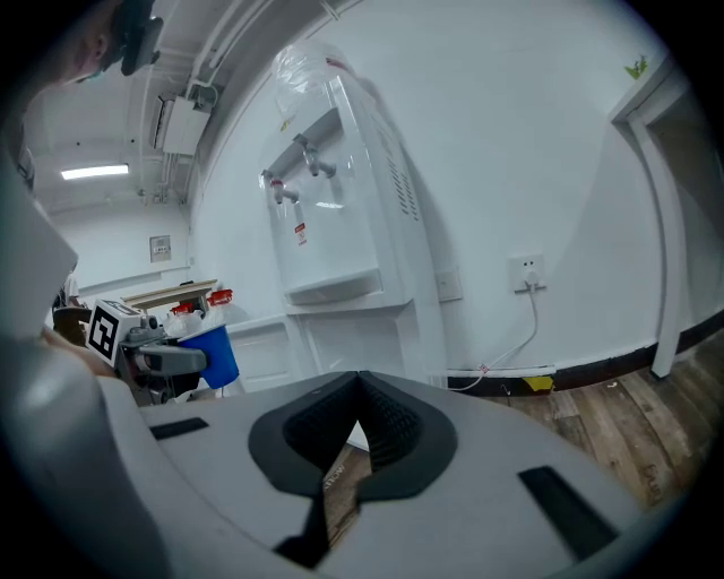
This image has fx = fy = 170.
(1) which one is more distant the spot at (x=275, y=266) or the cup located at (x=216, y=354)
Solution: The spot at (x=275, y=266), it's more distant.
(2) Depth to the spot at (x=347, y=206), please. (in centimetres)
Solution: That's 27.4 cm.
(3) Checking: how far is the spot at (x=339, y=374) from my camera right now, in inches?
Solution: Somewhere near 4.0 in.
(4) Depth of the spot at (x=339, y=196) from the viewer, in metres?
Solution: 0.279 m, roughly.
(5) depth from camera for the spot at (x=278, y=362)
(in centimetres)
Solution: Depth: 43.3 cm.
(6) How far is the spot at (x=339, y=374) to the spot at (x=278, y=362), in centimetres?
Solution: They're about 42.6 cm apart.
